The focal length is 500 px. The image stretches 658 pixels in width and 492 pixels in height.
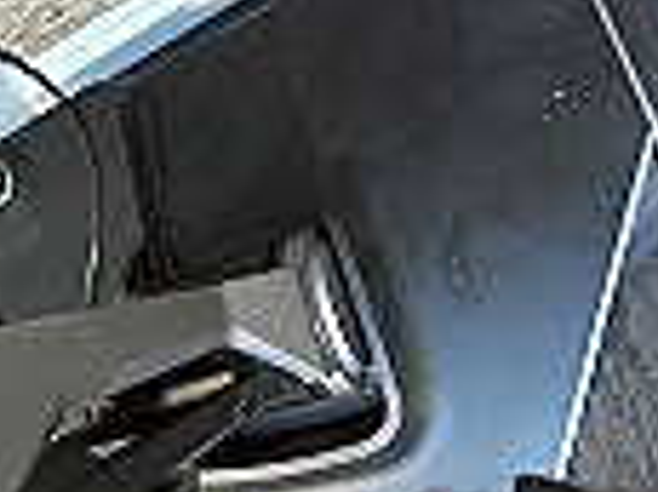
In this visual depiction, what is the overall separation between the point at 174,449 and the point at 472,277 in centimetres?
27.2

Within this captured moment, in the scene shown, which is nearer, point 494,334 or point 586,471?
point 494,334

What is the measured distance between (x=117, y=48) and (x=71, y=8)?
9.7 centimetres

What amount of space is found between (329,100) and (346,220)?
0.112m

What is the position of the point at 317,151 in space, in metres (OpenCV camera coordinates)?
(-0.011, -0.085, 0.456)

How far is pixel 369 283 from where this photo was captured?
1.381 ft

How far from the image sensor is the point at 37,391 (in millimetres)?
143

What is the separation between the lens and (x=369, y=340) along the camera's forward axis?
0.404m

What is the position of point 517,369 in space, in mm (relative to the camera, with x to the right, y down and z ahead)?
(138, 91, 383)

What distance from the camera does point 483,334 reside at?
0.392 meters

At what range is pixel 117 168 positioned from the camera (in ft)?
1.636

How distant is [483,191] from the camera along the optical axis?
0.405m

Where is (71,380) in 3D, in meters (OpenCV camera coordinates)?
(-0.085, 0.044, 0.156)

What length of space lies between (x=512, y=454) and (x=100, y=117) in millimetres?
486

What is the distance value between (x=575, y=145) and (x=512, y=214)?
0.215 feet

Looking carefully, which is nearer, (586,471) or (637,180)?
(637,180)

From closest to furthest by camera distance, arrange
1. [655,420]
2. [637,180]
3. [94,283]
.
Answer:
[637,180]
[94,283]
[655,420]

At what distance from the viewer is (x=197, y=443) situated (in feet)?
0.706

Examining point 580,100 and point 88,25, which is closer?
point 580,100

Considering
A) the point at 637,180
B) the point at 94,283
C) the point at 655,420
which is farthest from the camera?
the point at 655,420

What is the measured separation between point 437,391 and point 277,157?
25.2 centimetres

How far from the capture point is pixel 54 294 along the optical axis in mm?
523

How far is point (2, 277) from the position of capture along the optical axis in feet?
1.744
